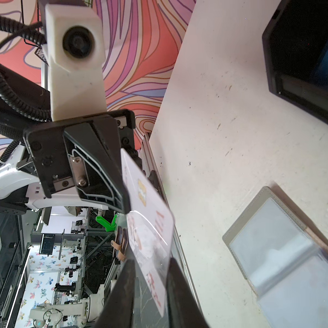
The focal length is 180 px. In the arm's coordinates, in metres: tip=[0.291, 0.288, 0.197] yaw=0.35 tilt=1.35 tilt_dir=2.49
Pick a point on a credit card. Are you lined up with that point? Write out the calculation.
Credit card: at (151, 229)
Spot straight below the gripper: (156, 268)
Offset right in the picture ≈ 0.011 m (as if seen from straight overhead; perspective puts the point's pixel left of the landing spot)
Offset up in the picture ≈ 0.016 m
Picture right, in the arm's axes = (cos(yaw), sin(yaw)) = (cos(0.35), sin(0.35)) = (0.939, 0.343)
Picture up, in the arm's axes = (-sin(yaw), cos(yaw)) = (-0.343, 0.939)
Move = offset right × picture right + offset up × picture up = 0.011 × (0.939, 0.343) + 0.016 × (-0.343, 0.939) = (0.005, 0.019) m
New position = tip + move = (0.291, 0.288) + (0.005, 0.019) = (0.296, 0.307) m
Distance to move = √(0.005² + 0.019²) = 0.01965 m
Lined up (within 0.02 m)? 0.01965 < 0.02, so yes
